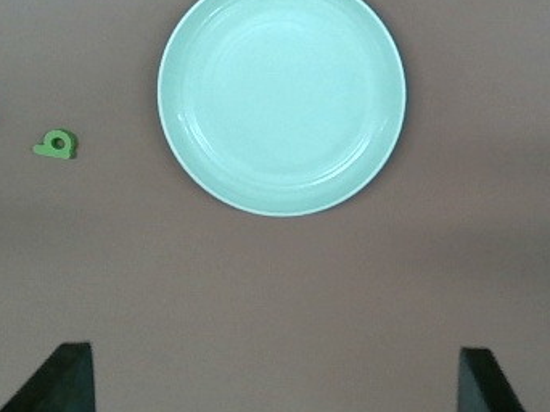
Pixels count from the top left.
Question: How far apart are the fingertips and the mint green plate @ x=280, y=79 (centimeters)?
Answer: About 37.0 cm.

